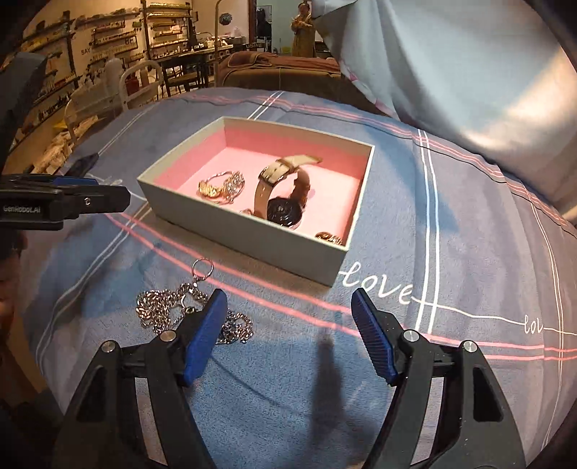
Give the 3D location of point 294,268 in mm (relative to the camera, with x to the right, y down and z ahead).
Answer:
(4, 26, 166)

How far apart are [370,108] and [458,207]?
0.388 metres

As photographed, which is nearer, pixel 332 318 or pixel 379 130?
pixel 332 318

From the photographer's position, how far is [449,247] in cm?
19.9

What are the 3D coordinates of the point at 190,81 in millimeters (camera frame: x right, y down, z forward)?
(-1194, -1842, 2039)

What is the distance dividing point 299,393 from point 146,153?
1.255ft

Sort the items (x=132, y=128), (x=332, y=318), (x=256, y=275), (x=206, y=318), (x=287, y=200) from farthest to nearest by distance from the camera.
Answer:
(x=132, y=128) > (x=287, y=200) > (x=256, y=275) > (x=332, y=318) > (x=206, y=318)

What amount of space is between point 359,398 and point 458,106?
0.510m

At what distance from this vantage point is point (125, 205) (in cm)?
12.6

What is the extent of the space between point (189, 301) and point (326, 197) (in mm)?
167

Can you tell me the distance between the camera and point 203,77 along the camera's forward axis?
7.671 feet

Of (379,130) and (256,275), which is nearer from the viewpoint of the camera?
(256,275)

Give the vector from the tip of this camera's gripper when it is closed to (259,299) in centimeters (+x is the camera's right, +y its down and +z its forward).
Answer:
(-2.3, 1.3, 3.1)

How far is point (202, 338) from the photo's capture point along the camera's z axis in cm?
7.6

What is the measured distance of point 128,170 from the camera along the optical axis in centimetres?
26.8

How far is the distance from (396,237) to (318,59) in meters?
1.354

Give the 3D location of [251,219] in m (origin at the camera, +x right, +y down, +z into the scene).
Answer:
(-0.024, -0.009, 0.143)

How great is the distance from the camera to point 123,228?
0.652ft

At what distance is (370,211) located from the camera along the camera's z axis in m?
0.217

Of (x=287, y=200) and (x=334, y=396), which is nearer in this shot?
(x=334, y=396)

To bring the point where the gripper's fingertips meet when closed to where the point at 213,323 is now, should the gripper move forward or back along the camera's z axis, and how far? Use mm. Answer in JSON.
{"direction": "back", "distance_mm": 38}

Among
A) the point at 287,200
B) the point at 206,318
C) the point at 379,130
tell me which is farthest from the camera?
the point at 379,130

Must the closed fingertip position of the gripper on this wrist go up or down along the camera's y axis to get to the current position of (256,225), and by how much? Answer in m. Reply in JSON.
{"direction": "up", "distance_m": 0.041}

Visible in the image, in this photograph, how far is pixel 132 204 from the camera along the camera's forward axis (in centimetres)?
22.2

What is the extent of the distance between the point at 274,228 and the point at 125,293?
14.7cm

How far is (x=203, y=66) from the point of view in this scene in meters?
2.213

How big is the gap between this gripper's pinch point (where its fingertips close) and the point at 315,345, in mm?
45
